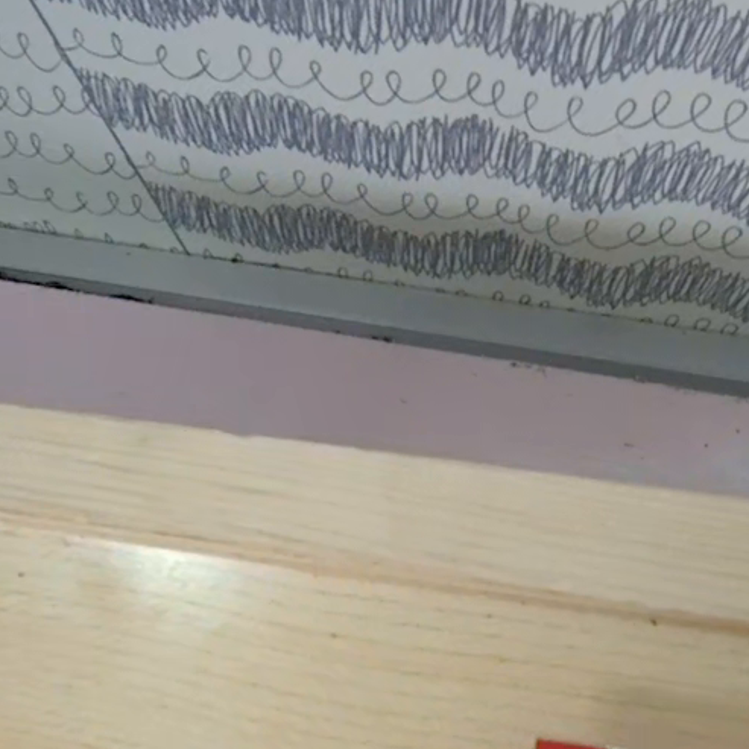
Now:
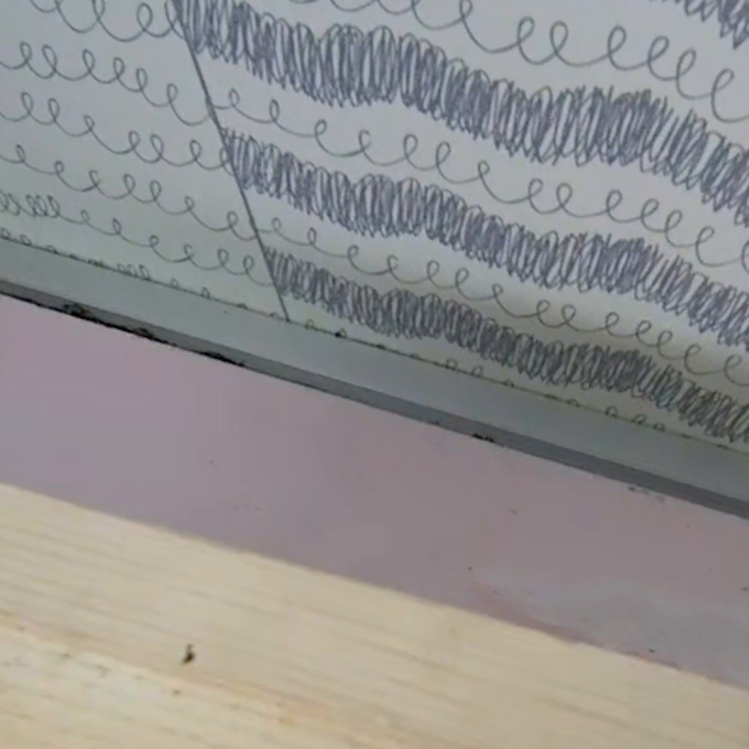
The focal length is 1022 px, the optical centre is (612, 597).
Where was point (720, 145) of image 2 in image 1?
[518, 6]
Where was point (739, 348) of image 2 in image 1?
[593, 211]
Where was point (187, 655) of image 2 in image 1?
out of view
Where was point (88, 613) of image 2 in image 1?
out of view
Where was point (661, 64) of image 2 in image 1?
out of view
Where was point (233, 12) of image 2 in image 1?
out of view
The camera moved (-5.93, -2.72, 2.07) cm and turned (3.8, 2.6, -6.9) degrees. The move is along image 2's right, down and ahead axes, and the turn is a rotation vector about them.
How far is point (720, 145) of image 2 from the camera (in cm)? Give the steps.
Same point in image 1: (518, 6)
Lens distortion: small, but non-square pixels can throw off triangulation
Depth ≈ 32.1 cm
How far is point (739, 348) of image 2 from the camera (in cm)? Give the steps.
Same point in image 1: (593, 211)
Lens distortion: small, but non-square pixels can throw off triangulation
Depth ≈ 38.9 cm
